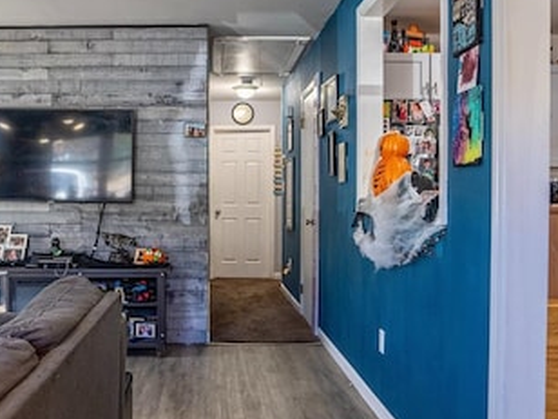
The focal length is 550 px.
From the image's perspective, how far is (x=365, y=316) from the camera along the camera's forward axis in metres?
3.38

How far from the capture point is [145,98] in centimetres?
430

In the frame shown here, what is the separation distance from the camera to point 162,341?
4.02 m

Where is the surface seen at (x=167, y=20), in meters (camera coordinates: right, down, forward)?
(-0.88, -1.46, 4.19)

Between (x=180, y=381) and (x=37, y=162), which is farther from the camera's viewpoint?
(x=37, y=162)

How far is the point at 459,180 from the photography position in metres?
2.16

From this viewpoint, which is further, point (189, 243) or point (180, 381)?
point (189, 243)

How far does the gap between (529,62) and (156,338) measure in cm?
309

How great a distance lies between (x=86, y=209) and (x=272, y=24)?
2.11 meters

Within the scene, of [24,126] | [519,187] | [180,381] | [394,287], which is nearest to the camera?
[519,187]

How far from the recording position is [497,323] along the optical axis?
6.10 ft

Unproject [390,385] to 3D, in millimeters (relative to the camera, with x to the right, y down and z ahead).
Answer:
(544, 895, 2912)

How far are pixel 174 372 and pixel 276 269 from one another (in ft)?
13.8

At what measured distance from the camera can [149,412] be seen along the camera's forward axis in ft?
9.62

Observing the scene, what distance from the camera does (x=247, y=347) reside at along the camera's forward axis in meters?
4.35

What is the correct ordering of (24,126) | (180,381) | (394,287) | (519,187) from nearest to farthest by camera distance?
(519,187) < (394,287) < (180,381) < (24,126)

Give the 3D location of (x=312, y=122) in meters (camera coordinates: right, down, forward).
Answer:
(0.27, -0.79, 5.10)

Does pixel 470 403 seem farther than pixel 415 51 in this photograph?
No

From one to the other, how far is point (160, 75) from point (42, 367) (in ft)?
11.2

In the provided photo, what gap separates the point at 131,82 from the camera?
4284 millimetres

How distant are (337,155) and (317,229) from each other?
1.02m

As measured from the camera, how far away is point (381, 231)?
2841 millimetres

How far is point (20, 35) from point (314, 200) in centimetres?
283
